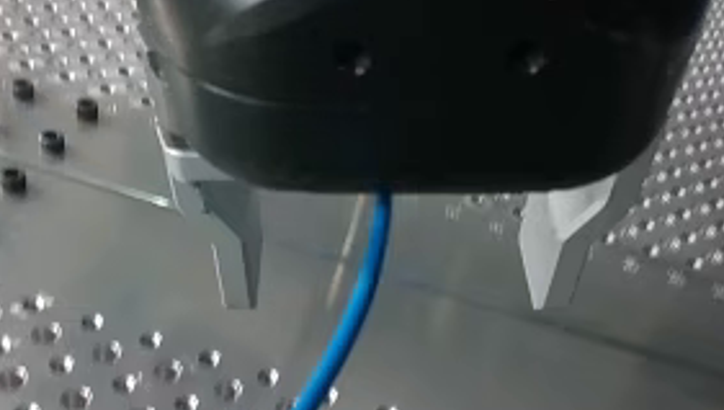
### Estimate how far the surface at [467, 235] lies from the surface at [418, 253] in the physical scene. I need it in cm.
That's roughly 3.0cm.

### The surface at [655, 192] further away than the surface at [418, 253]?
Yep.

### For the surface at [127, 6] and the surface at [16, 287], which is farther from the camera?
It's the surface at [127, 6].

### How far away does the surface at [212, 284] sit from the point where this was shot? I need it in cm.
27.9cm.

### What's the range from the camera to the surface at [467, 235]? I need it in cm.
About 33.9cm from the camera.

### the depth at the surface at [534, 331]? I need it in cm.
About 29.8cm from the camera.

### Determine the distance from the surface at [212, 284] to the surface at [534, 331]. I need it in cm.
About 12.3cm apart.

